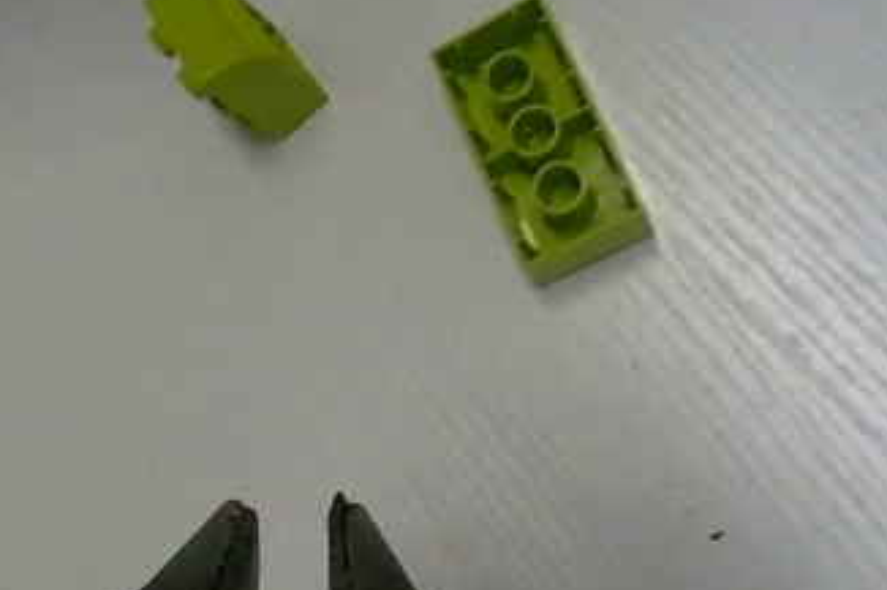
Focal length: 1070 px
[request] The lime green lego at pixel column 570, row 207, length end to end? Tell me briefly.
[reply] About 67mm.
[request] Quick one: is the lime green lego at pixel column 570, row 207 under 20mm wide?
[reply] no
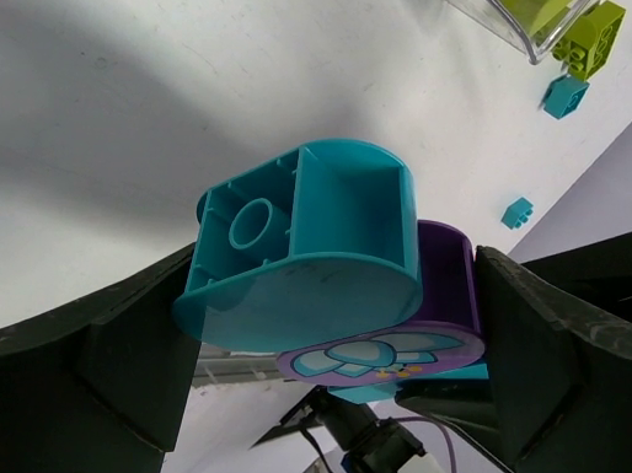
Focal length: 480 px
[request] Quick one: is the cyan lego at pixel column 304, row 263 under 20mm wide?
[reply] no
